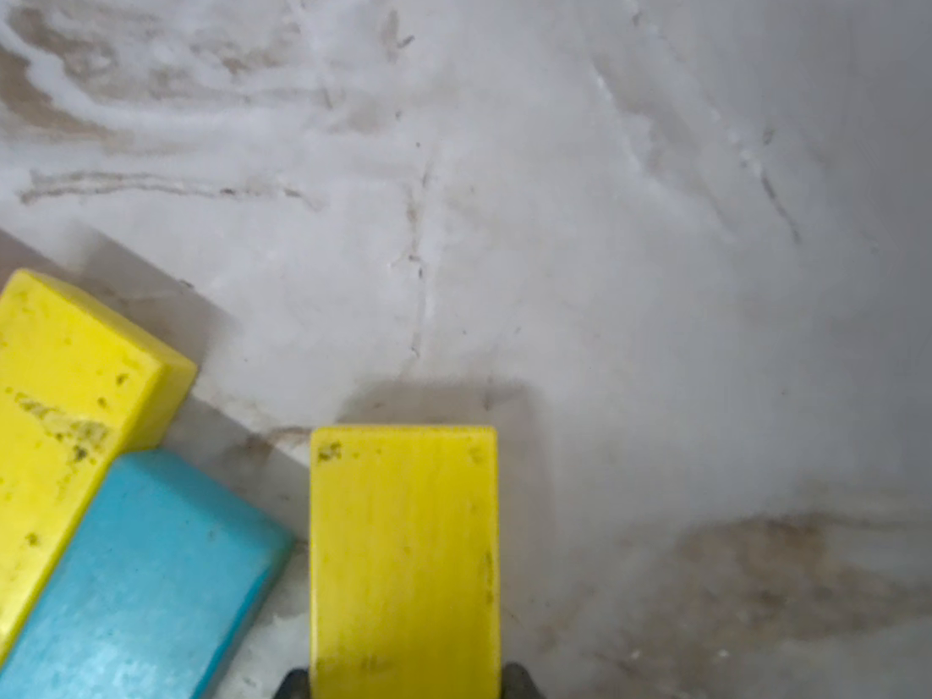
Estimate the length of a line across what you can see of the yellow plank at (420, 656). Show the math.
Actual span ≈ 2.7 cm
Edges: (312, 657), (499, 656)
Span in pixels = sqrt((499 - 312)^2 + (657 - 656)^2) = 187 px
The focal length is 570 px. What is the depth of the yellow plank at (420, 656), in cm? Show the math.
Distance = focal length * actual span / span in pixels = 570 * 2.7 / 187 = 8.2 cm
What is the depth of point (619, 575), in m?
0.10
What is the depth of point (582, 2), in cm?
10.3
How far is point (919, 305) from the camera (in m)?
0.10
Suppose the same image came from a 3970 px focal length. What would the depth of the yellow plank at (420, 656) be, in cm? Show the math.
Distance = focal length * actual span / span in pixels = 3970 * 2.7 / 187 = 57.3 cm
